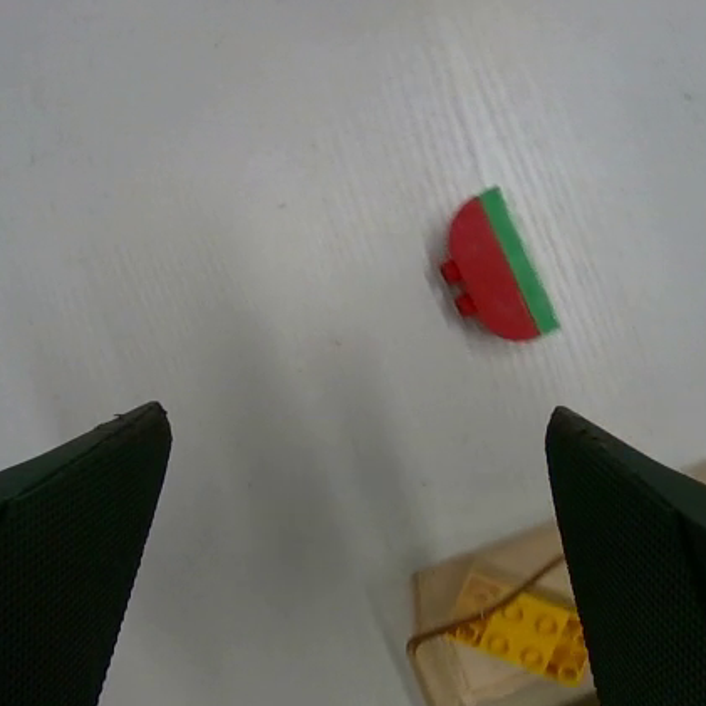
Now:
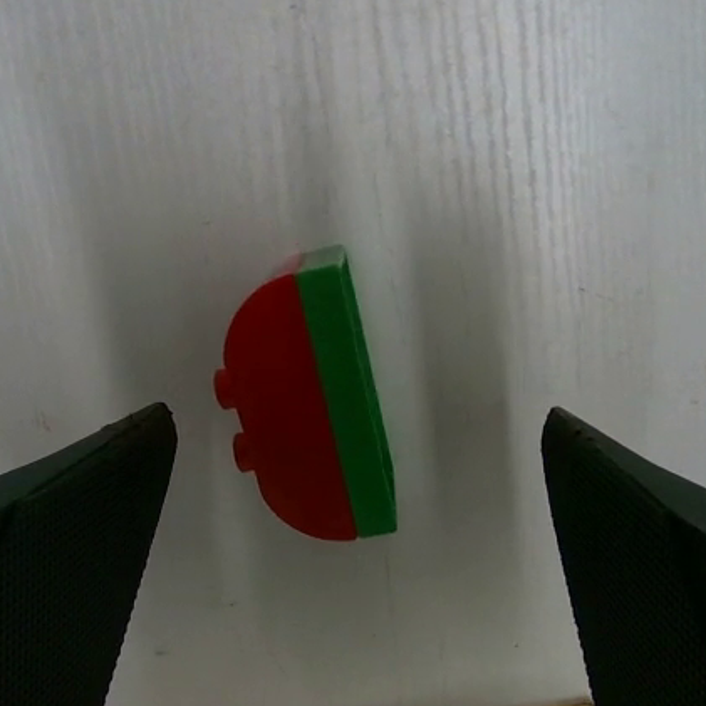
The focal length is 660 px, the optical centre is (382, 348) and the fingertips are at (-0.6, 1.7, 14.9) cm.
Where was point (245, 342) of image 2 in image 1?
[459, 242]
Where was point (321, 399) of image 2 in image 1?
[504, 261]
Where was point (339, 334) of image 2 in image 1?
[508, 222]
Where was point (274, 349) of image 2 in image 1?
[474, 240]
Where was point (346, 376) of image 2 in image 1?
[515, 244]
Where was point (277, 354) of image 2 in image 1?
[477, 243]
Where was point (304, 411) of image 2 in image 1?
[496, 270]
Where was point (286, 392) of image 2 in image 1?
[484, 263]
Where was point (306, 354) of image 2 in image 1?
[492, 238]
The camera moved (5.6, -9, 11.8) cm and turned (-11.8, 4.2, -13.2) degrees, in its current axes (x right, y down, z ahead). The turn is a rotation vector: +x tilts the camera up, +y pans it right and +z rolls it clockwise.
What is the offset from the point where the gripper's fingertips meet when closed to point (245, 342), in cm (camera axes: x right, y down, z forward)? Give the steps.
Match in image 1: (459, 242)
Lens distortion: small
With the camera's turn undone = (459, 242) rotated by (11.8, -4.2, 13.2) degrees = (453, 114)
Parallax in y = 114 − 342 = -228 px
Pixels from centre = 114 − 348 = -234 px
Depth = (focal length × move down − pixels from centre × move ahead) ÷ parallax = (660 × (-9) − (-234) × 11.8) ÷ (-228) = (-5940 − (-2761.2)) ÷ (-228) = -3178.8 ÷ (-228) = 13.9 cm
Right of the camera = (x − centre x) × depth ÷ focal length = (245 − 382) × 13.9 ÷ 660 = -2.9 cm
Down from the camera = (y − centre y) × depth ÷ focal length = (342 − 348) × 13.9 ÷ 660 = -0.1 cm
Offset = (right, down, depth) − fingertips = (-2.9, -0.1, 13.9) − (-0.6, 1.7, 14.9) = (-2.3, -1.8, -1.0) cm
Between the fingers? no
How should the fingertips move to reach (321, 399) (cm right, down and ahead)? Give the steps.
Match in image 1: (504, 261)
Lens distortion: small
With the camera's turn undone = (504, 261) rotated by (11.8, -4.2, 13.2) degrees = (492, 146)
Parallax in y = 146 − 399 = -253 px
Pixels from centre = 146 − 348 = -202 px
Depth = (focal length × move down − pixels from centre × move ahead) ÷ parallax = (660 × (-9) − (-202) × 11.8) ÷ (-253) = (-5940 − (-2383.6)) ÷ (-253) = -3556.4 ÷ (-253) = 14.1 cm
Right of the camera = (x − centre x) × depth ÷ focal length = (321 − 382) × 14.1 ÷ 660 = -1.3 cm
Down from the camera = (y − centre y) × depth ÷ focal length = (399 − 348) × 14.1 ÷ 660 = 1.1 cm
Offset = (right, down, depth) − fingertips = (-1.3, 1.1, 14.1) − (-0.6, 1.7, 14.9) = (-0.7, -0.6, -0.8) cm
Between the fingers? yes
